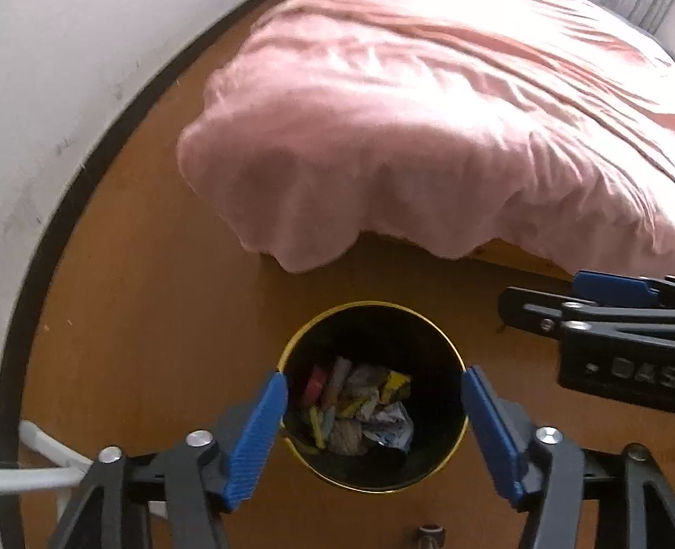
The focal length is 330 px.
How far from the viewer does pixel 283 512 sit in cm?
49.3

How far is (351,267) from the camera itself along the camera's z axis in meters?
0.738

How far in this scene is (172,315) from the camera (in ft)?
2.094

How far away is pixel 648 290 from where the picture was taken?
0.121 meters

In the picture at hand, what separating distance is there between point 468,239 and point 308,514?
1.842ft

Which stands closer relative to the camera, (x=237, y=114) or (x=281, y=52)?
(x=237, y=114)

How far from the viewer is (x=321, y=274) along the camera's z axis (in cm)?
72.1

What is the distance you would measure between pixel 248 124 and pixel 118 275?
1.913 feet

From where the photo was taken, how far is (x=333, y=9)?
1.543 ft

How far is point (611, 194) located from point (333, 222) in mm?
394

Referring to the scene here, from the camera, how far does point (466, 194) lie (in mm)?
348

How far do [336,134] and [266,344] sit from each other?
0.457 meters

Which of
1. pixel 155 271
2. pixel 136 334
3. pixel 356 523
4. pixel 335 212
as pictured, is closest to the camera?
pixel 335 212

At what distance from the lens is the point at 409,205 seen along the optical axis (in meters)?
0.373

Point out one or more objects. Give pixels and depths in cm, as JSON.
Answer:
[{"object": "pink cover", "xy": [450, 120], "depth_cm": 31.1}, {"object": "black trash bin", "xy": [370, 486], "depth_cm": 33.0}, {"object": "wooden floor", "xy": [167, 285], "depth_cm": 66.5}]

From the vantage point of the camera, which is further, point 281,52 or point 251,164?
point 281,52

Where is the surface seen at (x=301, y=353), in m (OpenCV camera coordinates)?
(-0.050, 0.108, 0.443)

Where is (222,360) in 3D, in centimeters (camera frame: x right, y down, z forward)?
(-23.3, 16.7, 61.1)
